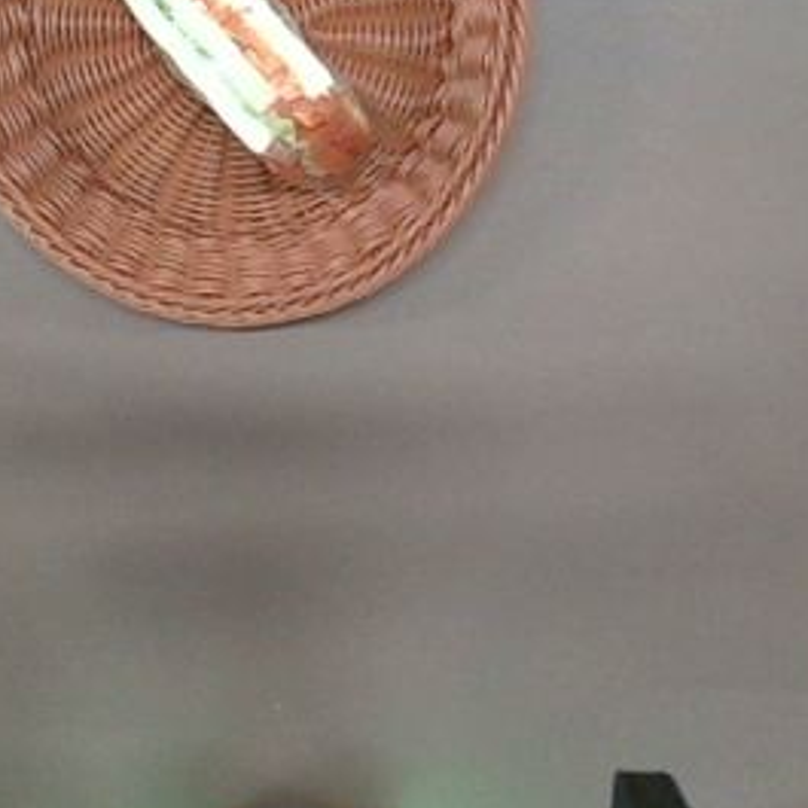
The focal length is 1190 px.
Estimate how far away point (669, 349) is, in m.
0.68
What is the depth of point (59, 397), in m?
0.68
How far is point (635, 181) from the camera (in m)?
0.65
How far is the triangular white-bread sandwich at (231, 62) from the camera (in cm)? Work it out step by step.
Physical span ≈ 4.9 cm
Endpoints: (199, 91), (282, 18)
Span in the image = √((282 − 199)² + (91 − 18)²) = 111 px
Distance from the camera = focal length × physical span / span in the image = 1190 × 4.9 / 111 = 52.5 cm
